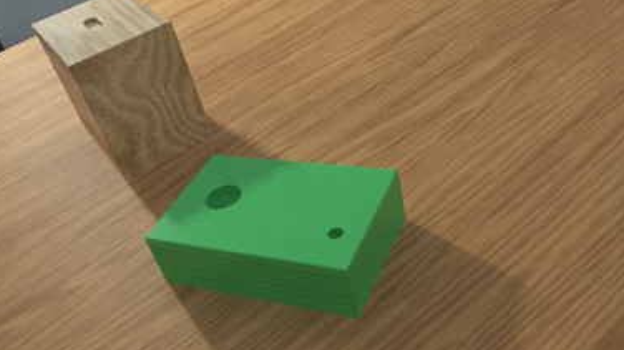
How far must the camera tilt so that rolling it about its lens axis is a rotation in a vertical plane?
35°
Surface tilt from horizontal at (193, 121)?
90°
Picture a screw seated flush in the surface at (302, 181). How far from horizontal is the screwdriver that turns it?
90°
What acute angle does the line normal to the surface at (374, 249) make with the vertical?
90°
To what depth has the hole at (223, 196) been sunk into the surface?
0.5 centimeters
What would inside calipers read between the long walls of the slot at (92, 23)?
0.8 centimeters
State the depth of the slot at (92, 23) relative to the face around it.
0.3 centimeters
